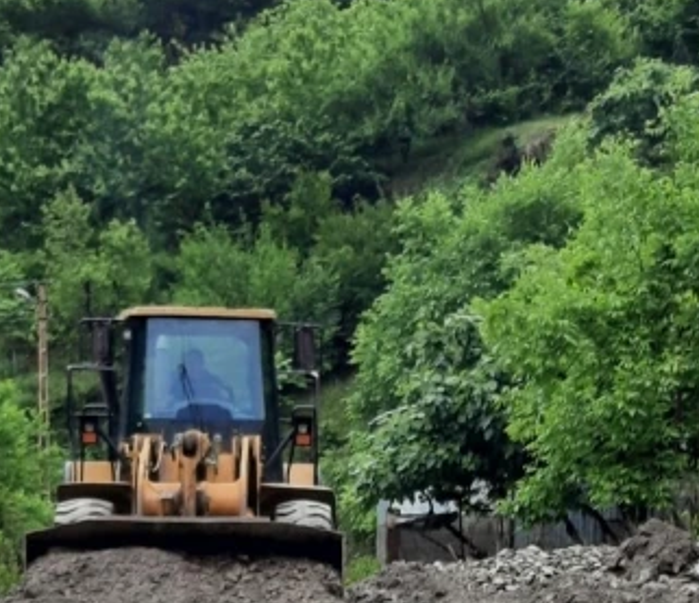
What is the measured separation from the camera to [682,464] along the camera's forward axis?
3022 centimetres

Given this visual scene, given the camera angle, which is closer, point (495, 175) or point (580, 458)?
point (580, 458)

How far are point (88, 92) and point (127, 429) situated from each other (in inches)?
2124

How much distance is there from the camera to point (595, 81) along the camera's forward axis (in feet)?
240

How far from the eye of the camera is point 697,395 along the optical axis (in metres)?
30.3

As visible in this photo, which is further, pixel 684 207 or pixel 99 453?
pixel 684 207

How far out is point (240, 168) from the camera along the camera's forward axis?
7236cm

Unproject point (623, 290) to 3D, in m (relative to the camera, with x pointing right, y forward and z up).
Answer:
(3.81, 30.59, 0.15)

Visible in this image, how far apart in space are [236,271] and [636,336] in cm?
3586

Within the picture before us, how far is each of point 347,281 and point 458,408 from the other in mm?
28473

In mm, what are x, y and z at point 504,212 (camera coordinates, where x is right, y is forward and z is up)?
(3813, 54453, 2199)

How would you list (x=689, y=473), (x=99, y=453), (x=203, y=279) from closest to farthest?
(x=99, y=453) → (x=689, y=473) → (x=203, y=279)

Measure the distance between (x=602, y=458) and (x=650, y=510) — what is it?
1.06 meters

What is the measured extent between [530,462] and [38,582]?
2125cm

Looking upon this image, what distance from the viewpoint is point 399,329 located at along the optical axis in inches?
2103

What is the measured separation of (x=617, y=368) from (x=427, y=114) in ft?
144

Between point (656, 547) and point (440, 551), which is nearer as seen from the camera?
point (656, 547)

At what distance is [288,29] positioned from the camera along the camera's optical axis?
257ft

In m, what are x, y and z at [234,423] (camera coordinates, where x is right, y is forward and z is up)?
(-1.07, 20.46, -1.13)

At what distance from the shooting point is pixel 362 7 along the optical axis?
260ft

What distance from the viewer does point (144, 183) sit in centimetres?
7151

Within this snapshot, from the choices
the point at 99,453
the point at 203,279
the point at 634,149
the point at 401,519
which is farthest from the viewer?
the point at 203,279

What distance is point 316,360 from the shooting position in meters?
18.8
